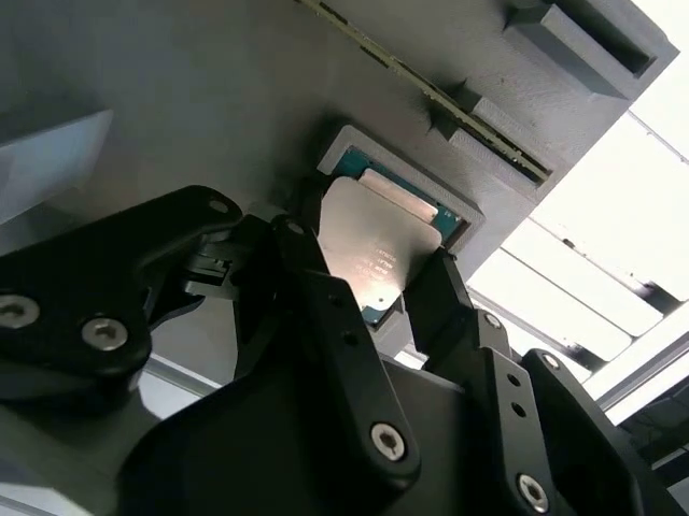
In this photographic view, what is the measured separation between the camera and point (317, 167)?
136 millimetres

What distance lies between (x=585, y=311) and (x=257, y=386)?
0.532 feet

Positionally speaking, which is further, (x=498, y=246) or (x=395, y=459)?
(x=498, y=246)

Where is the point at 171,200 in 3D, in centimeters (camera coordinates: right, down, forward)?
(-4.0, -1.3, 9.8)

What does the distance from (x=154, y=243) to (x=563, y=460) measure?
0.098 m

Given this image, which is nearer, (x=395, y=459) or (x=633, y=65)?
(x=395, y=459)

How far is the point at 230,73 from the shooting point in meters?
0.135

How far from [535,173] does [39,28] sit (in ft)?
0.511

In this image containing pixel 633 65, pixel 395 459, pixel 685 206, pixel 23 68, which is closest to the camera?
pixel 395 459

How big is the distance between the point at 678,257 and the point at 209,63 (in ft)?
0.624

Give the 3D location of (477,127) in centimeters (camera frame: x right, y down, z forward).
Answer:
(3.6, -3.5, 11.5)

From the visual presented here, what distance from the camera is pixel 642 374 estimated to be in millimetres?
196

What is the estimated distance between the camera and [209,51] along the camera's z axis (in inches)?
5.20

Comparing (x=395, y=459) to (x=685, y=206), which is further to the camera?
(x=685, y=206)

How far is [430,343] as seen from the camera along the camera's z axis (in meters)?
0.129

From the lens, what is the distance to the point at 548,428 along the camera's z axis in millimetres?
98

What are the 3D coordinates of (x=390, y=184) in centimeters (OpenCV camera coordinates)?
(1.5, -2.3, 13.6)

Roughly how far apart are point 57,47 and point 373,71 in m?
0.100

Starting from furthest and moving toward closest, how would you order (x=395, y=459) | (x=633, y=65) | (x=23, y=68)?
(x=23, y=68)
(x=633, y=65)
(x=395, y=459)

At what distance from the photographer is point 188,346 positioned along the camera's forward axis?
0.187 metres

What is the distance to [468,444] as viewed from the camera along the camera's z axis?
77 millimetres

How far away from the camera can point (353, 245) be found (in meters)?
0.142

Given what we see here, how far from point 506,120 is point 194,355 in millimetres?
156
